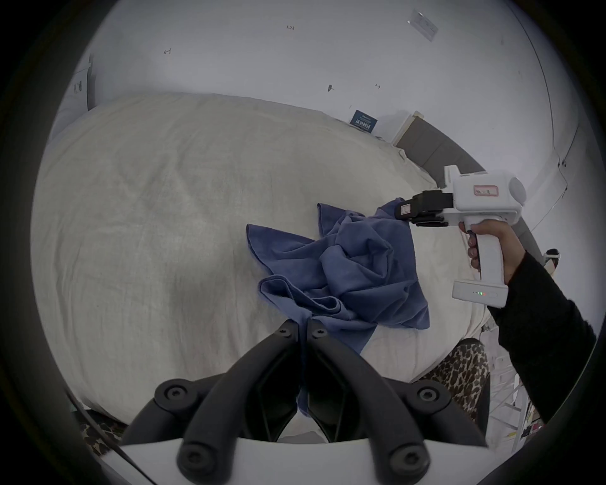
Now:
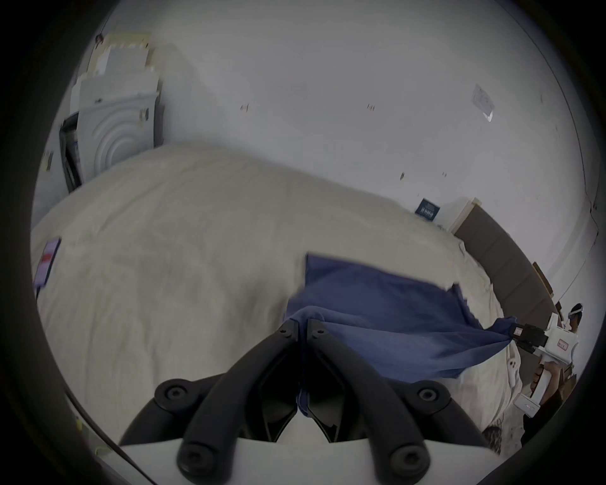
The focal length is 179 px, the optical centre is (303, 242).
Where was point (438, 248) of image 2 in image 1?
[368, 146]
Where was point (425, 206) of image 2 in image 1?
[360, 118]
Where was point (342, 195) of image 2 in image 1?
[261, 105]
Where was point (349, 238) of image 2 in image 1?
[252, 125]
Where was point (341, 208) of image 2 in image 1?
[254, 110]
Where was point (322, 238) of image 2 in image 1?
[221, 126]
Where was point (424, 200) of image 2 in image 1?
[358, 111]
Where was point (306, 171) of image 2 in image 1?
[229, 94]
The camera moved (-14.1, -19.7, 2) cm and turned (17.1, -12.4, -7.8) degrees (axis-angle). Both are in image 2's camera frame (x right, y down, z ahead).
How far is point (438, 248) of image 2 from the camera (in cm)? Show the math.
Same point in image 1: (368, 146)
Lens distortion: too large to triangulate
Depth: about 69.4 cm
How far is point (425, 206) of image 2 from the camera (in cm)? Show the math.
Same point in image 1: (360, 118)
Lens distortion: too large to triangulate
Depth: about 100.2 cm
